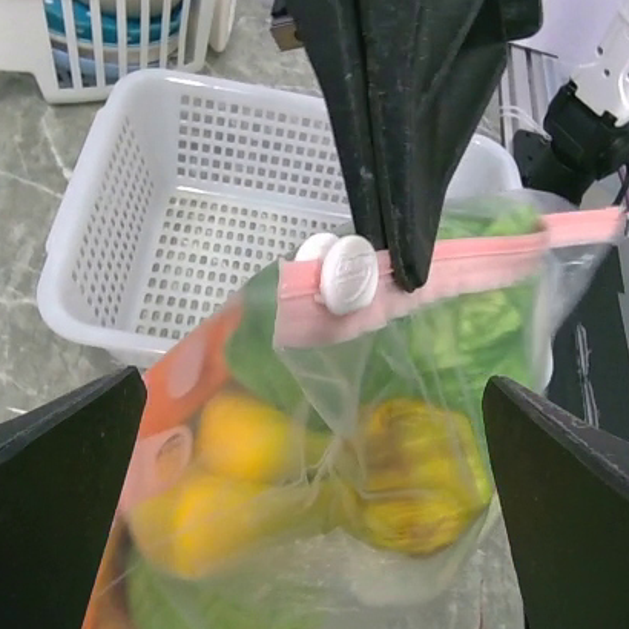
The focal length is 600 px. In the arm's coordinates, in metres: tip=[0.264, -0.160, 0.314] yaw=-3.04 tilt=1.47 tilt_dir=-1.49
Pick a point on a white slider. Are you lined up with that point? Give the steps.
White slider: pixel (347, 272)
Going straight down, the gripper lands at: (310, 388)
Gap right in the image ≈ 0.000 m
Gap up in the image ≈ 0.000 m
Image right, in the arm's axes = (cos(yaw), sin(yaw)) = (cos(-3.04), sin(-3.04)) = (-0.995, -0.101)
Image up, in the arm's axes = (-sin(yaw), cos(yaw)) = (0.101, -0.995)
Move = gap right · image right + gap up · image up = 0.000 · (-0.995, -0.101) + 0.000 · (0.101, -0.995) = (0.000, 0.000) m
New position = tip + move = (0.264, -0.160) + (0.000, 0.000) = (0.264, -0.160) m
Length of the move = √(0.000² + 0.000²) = 0.000 m
Lined up (within 0.02 m)? 0.000 < 0.02, so yes
